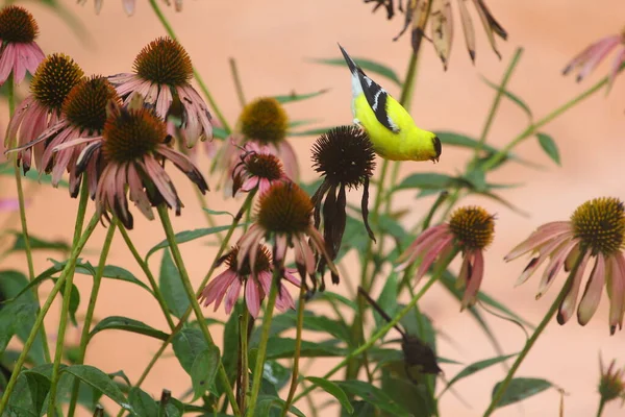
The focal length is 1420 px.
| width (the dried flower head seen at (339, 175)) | 4.7cm |
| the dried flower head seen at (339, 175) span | 11.6cm |
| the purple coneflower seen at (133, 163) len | 9.3cm |
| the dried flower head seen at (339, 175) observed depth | 114.9cm |
